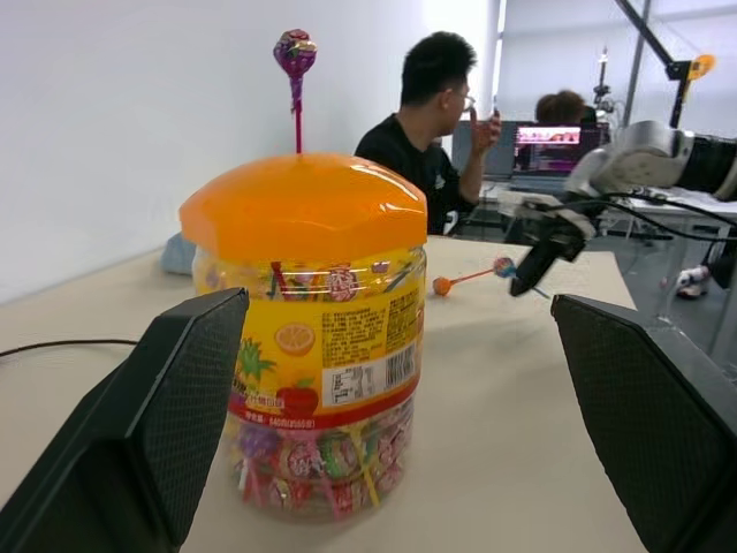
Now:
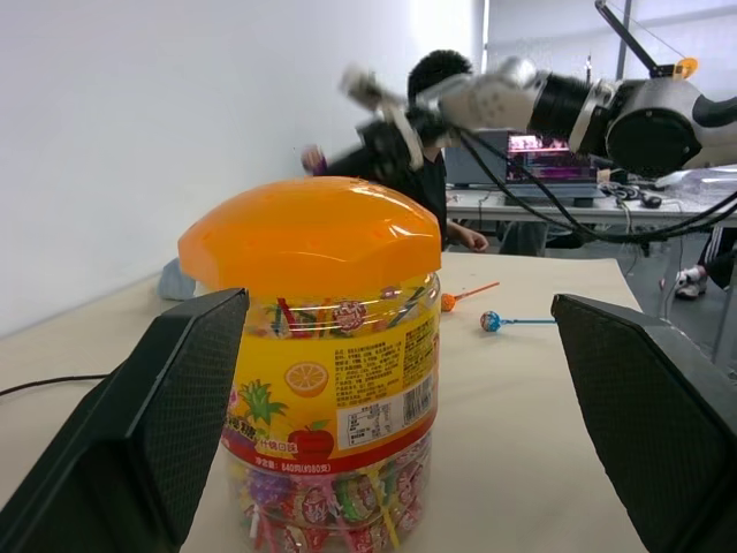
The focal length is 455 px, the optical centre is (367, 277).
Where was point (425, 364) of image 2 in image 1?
[408, 332]
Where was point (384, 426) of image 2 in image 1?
[366, 388]
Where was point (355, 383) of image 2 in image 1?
[340, 345]
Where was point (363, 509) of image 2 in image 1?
[344, 466]
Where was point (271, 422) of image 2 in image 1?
[261, 378]
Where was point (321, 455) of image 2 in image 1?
[306, 411]
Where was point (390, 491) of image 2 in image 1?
[371, 451]
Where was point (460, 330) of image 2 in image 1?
[452, 310]
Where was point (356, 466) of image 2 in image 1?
[339, 423]
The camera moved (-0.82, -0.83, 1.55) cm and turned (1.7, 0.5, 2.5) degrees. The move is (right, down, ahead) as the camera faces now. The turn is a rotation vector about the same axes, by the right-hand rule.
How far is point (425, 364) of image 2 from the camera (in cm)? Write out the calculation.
Match in image 1: (408, 332)
Lens distortion: small
Without the rotation = (408, 332) rotated by (-1.7, -0.5, -2.5) degrees = (407, 344)
Parallax in y = 344 - 364 = -20 px
Pixels from centre = 344 - 277 = 67 px
Depth = (focal length · move down - pixels from centre · move ahead) / parallax = (455 · (-0.83) - 67 · 1.55) / (-20) = (-377.65 - 103.85) / (-20) = -481.5 / (-20) = 24.1 cm
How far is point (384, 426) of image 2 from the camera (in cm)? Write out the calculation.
Match in image 1: (366, 388)
Lens distortion: small
Without the rotation = (366, 388) rotated by (-1.7, -0.5, -2.5) degrees = (367, 402)
Parallax in y = 402 - 426 = -24 px
Pixels from centre = 402 - 277 = 125 px
Depth = (focal length · move down - pixels from centre · move ahead) / parallax = (455 · (-0.83) - 125 · 1.55) / (-24) = (-377.65 - 193.75) / (-24) = -571.4 / (-24) = 23.8 cm
